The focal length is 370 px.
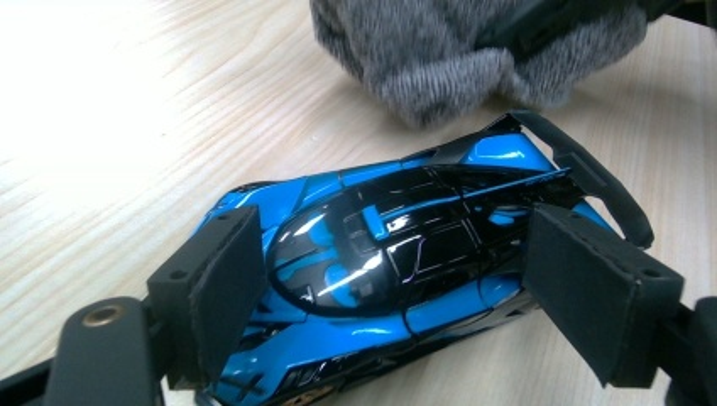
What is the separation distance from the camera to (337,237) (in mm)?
106

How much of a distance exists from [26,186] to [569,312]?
7.29 inches

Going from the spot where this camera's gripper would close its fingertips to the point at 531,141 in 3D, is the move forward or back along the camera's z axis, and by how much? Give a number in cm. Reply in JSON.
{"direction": "forward", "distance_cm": 2.5}

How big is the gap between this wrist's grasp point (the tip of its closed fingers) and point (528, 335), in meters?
0.062

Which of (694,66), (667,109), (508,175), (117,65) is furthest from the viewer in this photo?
(694,66)

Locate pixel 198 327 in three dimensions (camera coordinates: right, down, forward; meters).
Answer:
(-0.026, 0.021, 0.060)

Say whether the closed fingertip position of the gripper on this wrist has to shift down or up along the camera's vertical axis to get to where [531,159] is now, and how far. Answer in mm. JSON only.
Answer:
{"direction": "up", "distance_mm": 23}

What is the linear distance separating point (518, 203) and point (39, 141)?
190 mm

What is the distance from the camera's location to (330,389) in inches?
3.75

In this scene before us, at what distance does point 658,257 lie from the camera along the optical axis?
151mm

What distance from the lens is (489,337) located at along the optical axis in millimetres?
123

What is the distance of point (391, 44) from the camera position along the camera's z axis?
0.486ft

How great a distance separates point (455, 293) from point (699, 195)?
160 mm

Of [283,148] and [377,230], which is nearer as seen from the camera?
[377,230]

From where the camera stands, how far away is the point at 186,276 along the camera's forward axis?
0.060m

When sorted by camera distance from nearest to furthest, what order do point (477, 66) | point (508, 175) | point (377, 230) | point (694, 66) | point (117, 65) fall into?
point (377, 230) → point (508, 175) → point (477, 66) → point (117, 65) → point (694, 66)

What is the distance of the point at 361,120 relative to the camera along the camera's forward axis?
183 millimetres

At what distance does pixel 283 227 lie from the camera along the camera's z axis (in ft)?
0.364

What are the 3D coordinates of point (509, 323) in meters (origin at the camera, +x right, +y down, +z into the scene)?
(0.052, 0.042, 0.126)

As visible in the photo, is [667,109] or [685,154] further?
[667,109]

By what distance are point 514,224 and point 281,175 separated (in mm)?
95

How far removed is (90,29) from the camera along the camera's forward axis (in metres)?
0.208

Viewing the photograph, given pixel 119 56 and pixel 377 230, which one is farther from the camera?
pixel 119 56

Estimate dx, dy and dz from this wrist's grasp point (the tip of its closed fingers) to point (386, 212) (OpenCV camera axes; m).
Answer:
(-0.002, -0.005, -0.007)

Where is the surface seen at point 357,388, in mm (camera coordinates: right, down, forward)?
(0, 55, 109)

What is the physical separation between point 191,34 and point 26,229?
140 millimetres
